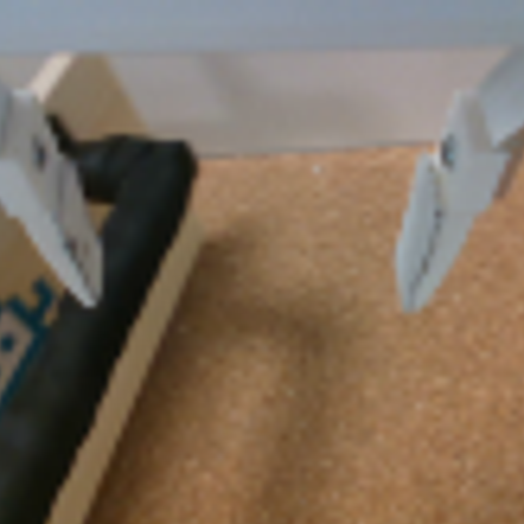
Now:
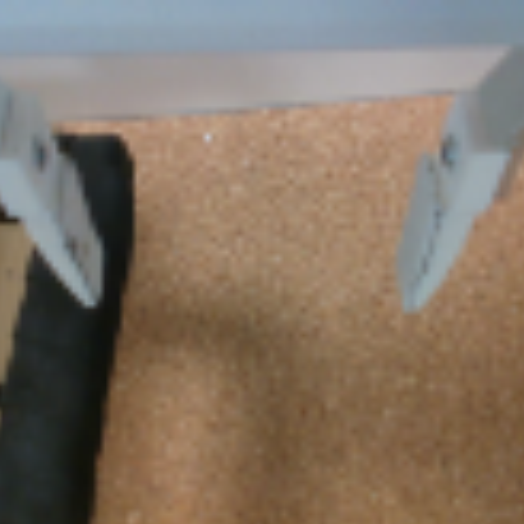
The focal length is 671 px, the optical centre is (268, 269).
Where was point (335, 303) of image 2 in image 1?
[393, 310]
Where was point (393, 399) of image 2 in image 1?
[425, 396]
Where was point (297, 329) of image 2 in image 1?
[354, 329]
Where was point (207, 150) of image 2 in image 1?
[315, 180]
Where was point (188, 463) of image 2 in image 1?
[242, 426]
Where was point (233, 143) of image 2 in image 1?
[336, 175]
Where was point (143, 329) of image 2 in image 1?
[232, 318]
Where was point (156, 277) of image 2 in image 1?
[251, 280]
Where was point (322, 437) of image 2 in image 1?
[356, 420]
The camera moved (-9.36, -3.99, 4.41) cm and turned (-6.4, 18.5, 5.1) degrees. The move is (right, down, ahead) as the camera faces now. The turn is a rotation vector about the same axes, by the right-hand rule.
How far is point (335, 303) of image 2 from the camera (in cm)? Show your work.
Match in image 1: (393, 310)
Lens distortion: small
Without the rotation = (393, 310) rotated by (6.4, -18.5, -5.1) degrees = (174, 233)
Disparity in x = 174 - 335 = -161 px
Pixels from centre = 174 - 268 = -94 px
Depth = (focal length · move right - pixels from centre · move ahead) / disparity = (671 · (-9.36) - (-94) · 4.41) / (-161) = (-6280.56 - (-414.54)) / (-161) = -5866.02 / (-161) = 36.4 cm
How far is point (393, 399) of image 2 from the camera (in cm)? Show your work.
Match in image 1: (425, 396)
Lens distortion: small
Without the rotation = (425, 396) rotated by (6.4, -18.5, -5.1) degrees = (212, 313)
Disparity in x = 212 - 393 = -181 px
Pixels from centre = 212 - 268 = -56 px
Depth = (focal length · move right - pixels from centre · move ahead) / disparity = (671 · (-9.36) - (-56) · 4.41) / (-181) = (-6280.56 - (-246.96)) / (-181) = -6033.6 / (-181) = 33.3 cm
